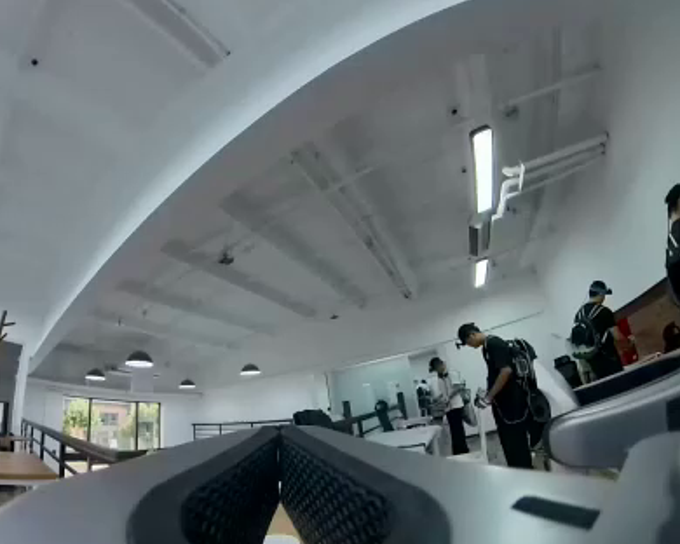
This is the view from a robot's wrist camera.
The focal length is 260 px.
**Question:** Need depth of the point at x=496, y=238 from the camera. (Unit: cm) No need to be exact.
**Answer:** 465

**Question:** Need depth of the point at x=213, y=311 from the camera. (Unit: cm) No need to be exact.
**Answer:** 547

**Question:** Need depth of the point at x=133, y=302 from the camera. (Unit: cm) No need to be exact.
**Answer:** 425

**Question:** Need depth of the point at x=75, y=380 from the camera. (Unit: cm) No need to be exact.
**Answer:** 434

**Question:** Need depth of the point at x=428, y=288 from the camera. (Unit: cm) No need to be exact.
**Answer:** 659

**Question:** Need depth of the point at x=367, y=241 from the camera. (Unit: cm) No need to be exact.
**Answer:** 408

